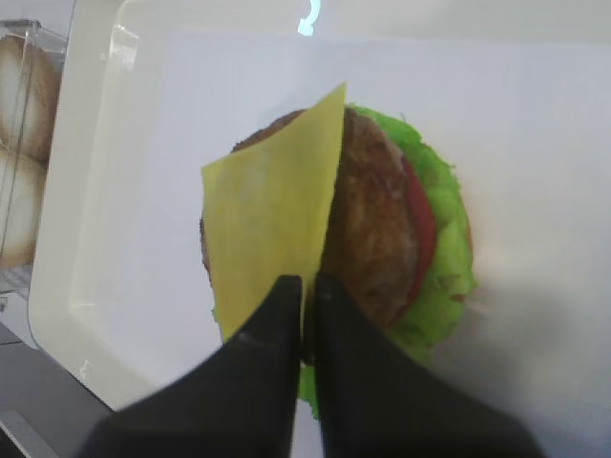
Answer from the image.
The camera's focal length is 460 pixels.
The distance from the camera to the point at (x=201, y=273) is 257 millimeters.
The point at (x=90, y=194) lies at roughly 333 millimeters from the camera.
Of the point at (x=281, y=379) and the point at (x=306, y=154), the shallower in depth is the point at (x=281, y=379).
In this image, the depth of the point at (x=575, y=359) is roughly 147 millimeters.
The distance between the lens and the point at (x=408, y=159) is 154 millimeters.
The point at (x=554, y=432) sits 149 millimeters from the camera.
As the crow flies, the point at (x=554, y=432) to the point at (x=575, y=359) is 25 millimeters.
